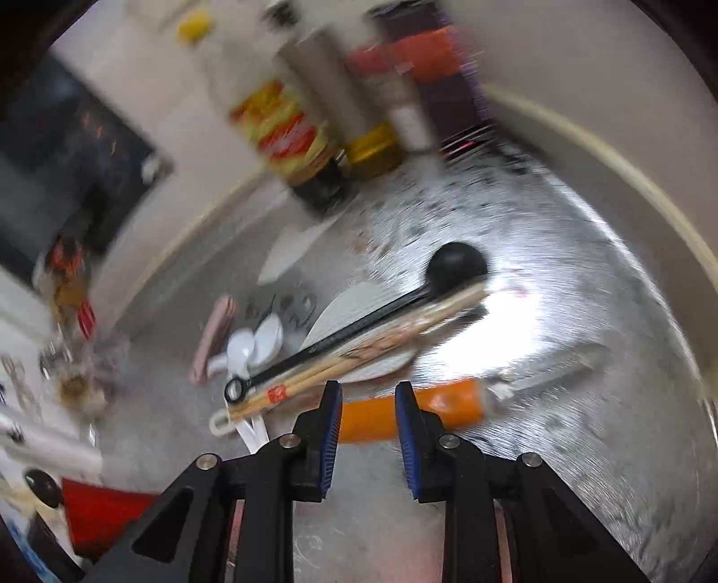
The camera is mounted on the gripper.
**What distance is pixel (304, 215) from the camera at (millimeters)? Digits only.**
277

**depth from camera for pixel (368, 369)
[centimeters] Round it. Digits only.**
16

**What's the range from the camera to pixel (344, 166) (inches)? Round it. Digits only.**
10

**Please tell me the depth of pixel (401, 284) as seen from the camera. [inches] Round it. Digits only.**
7

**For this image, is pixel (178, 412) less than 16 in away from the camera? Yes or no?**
yes

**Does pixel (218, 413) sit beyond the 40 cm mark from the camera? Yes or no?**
no

